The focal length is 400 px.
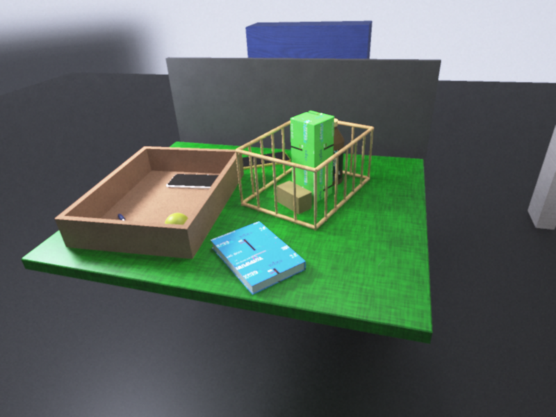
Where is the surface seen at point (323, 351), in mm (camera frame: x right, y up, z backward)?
(169, -530, -1469)

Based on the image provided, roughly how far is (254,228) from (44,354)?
1177 millimetres

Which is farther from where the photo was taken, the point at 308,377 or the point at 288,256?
the point at 308,377

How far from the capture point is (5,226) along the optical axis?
232.3 centimetres

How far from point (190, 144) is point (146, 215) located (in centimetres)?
46.3

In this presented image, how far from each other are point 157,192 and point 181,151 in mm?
148

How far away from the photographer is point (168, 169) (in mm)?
1185

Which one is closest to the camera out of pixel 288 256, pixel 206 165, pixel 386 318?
pixel 386 318

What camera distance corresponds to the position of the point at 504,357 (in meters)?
1.412

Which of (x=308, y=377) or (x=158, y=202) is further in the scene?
(x=308, y=377)

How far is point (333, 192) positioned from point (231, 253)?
1.186 ft

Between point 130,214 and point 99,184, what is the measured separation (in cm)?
10.4

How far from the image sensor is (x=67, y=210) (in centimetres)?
86.8

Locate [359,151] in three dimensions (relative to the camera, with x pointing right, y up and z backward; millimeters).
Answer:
(264, 183, -1282)

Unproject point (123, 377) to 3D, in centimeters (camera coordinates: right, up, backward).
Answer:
(-55.2, -60.1, -141.3)

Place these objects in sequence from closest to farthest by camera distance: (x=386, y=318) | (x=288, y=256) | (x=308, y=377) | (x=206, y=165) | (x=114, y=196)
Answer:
(x=386, y=318) < (x=288, y=256) < (x=114, y=196) < (x=206, y=165) < (x=308, y=377)

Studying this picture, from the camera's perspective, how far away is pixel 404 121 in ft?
3.912

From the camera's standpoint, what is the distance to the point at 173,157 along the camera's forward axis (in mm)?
1159

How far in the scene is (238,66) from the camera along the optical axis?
125.0cm

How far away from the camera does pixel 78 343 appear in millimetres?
1552

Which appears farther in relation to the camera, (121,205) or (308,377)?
(308,377)

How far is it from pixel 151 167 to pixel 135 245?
419 millimetres

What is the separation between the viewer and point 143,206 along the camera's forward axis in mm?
1012
